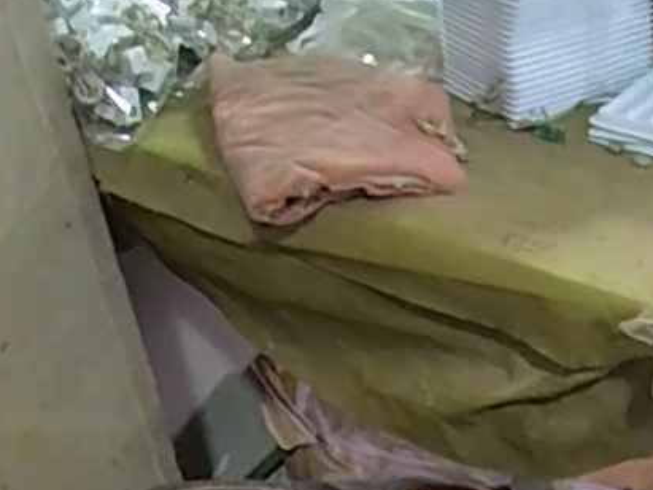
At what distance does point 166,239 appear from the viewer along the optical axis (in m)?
0.691

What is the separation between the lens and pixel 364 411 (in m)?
0.640

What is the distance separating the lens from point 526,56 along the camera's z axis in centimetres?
60.6

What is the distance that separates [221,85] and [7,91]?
0.143m

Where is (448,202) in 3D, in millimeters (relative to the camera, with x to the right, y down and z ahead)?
(73, -25, 551)

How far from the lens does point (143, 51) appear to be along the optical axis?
67.4 cm

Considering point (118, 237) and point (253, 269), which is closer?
point (253, 269)

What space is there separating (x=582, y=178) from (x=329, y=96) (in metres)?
0.178

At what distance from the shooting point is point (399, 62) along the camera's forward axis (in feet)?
2.270

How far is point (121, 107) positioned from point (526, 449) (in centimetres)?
36.7

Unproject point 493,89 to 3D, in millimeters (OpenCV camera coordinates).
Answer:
(112, -104, 615)

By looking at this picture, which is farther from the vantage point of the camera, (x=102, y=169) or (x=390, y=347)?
(x=102, y=169)

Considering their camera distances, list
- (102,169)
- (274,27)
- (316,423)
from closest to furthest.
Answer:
(102,169)
(274,27)
(316,423)

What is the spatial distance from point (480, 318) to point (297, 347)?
19.6cm

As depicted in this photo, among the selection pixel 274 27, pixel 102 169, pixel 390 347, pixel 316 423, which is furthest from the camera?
pixel 316 423

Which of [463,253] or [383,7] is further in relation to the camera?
[383,7]

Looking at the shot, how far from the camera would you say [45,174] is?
0.656 metres

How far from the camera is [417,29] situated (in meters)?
0.713

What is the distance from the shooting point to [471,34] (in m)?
0.643

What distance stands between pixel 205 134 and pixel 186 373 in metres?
0.485

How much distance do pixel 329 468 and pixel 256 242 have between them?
515 millimetres

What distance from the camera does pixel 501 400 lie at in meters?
0.546

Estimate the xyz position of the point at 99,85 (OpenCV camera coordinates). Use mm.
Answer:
(-162, -114, 667)
